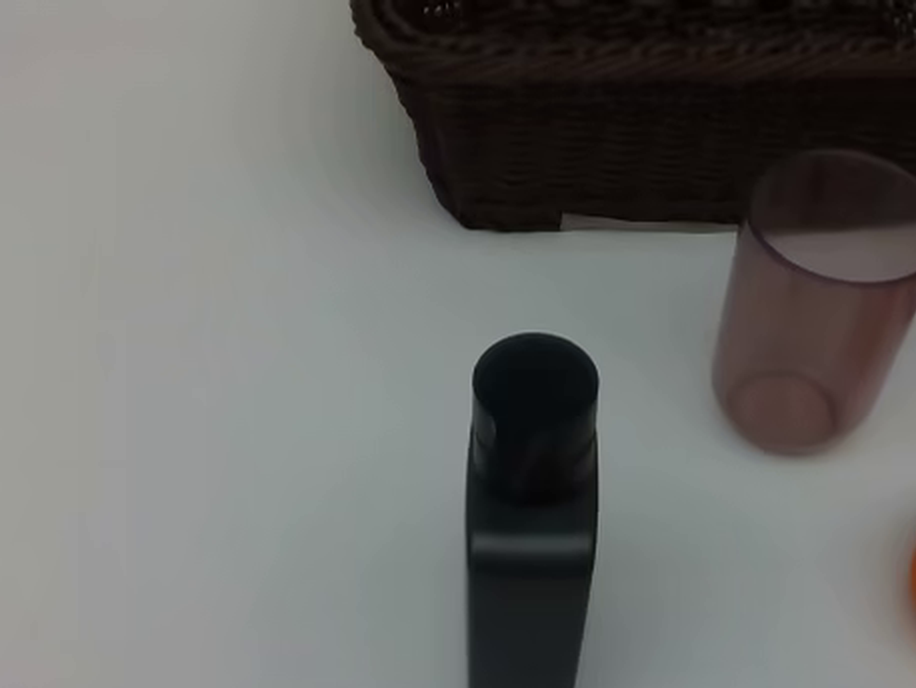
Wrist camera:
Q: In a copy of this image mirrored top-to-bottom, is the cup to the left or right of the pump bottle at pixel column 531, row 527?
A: right
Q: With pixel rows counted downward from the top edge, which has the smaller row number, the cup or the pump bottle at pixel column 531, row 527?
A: the cup
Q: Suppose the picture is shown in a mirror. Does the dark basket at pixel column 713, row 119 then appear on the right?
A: no
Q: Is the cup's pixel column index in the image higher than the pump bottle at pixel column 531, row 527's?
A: yes
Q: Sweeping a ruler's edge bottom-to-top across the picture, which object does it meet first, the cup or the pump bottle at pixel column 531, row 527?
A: the pump bottle
